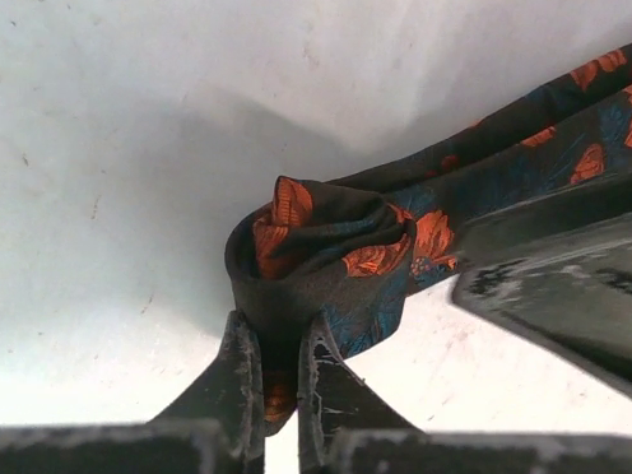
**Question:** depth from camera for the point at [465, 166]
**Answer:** about 7.6 inches

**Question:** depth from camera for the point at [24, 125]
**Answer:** about 4.9 inches

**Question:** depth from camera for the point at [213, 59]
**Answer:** about 5.7 inches

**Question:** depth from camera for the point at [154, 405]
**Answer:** about 6.3 inches

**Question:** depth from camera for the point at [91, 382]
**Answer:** about 5.8 inches

